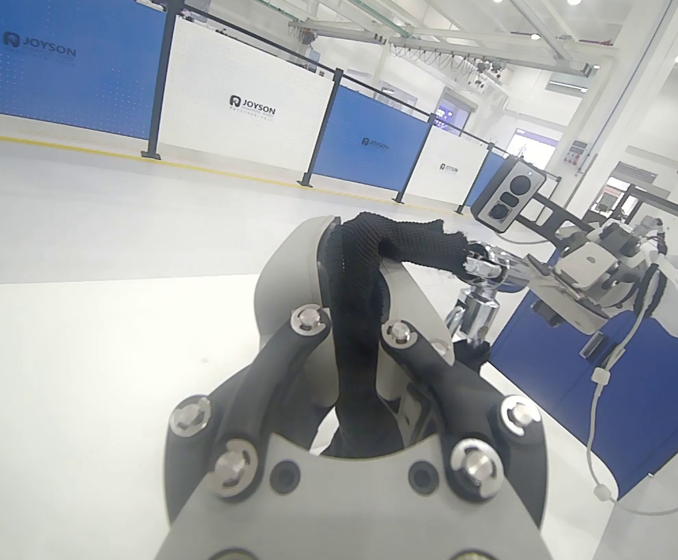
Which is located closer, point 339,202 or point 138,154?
point 138,154

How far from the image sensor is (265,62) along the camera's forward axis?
2.631 meters

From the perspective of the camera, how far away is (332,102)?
3.041 m

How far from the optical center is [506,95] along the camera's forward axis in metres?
5.969

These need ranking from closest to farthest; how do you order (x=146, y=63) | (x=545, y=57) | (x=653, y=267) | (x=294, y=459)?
1. (x=294, y=459)
2. (x=653, y=267)
3. (x=146, y=63)
4. (x=545, y=57)

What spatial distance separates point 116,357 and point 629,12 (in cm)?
607.6

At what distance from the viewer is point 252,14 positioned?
4.883 metres

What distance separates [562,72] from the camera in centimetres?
463.9

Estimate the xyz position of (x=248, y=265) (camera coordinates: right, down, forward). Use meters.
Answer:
(-0.518, -0.084, 1.920)

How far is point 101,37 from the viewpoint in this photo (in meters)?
2.102

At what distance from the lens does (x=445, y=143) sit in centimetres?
393.6

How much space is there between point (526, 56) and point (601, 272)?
21.511ft

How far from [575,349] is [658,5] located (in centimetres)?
505.5

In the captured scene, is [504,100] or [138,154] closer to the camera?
[138,154]

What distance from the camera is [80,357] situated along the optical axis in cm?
36.7

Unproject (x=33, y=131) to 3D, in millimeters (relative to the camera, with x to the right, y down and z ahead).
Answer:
(-2288, -1094, 2338)

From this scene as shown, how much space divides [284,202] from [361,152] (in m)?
1.164

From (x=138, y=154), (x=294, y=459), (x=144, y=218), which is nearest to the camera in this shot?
(x=294, y=459)

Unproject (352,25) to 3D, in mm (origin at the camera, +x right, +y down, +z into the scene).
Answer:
(223, -4483, 5327)

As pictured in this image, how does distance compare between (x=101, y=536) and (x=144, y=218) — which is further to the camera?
(x=144, y=218)

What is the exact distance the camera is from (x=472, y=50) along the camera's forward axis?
5.190m

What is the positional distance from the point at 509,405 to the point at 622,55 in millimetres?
5766

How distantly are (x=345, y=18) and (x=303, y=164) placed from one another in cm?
381.5
